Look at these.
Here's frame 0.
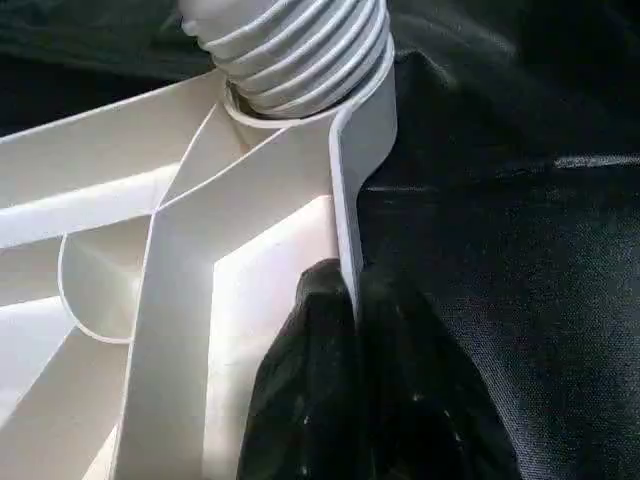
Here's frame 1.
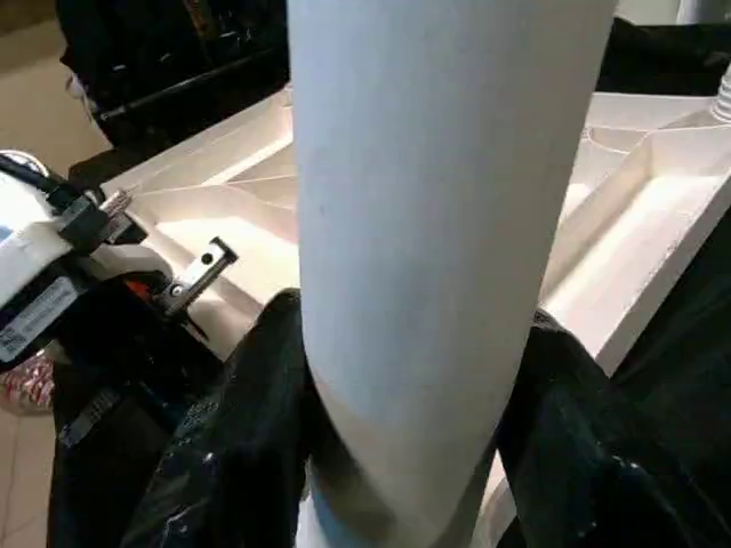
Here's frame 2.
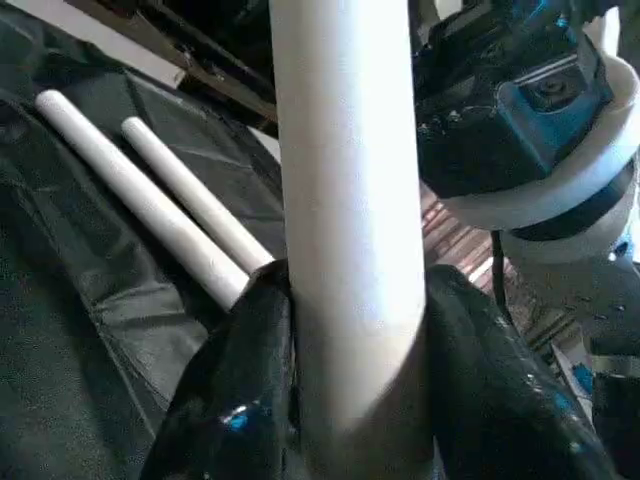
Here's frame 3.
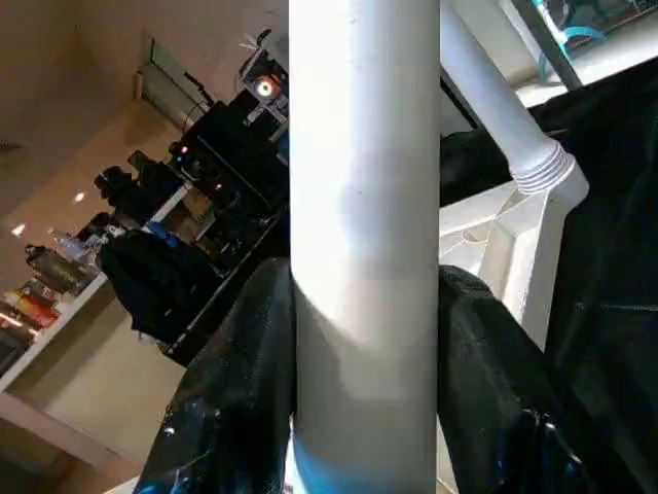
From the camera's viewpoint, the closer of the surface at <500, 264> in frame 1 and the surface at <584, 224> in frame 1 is the surface at <500, 264> in frame 1.
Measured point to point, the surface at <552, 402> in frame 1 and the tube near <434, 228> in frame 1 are 3 centimetres apart.
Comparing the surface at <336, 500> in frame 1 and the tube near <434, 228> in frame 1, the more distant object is the surface at <336, 500> in frame 1.
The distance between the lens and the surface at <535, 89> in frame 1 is 4 centimetres.
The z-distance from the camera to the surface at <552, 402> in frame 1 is 6 centimetres.
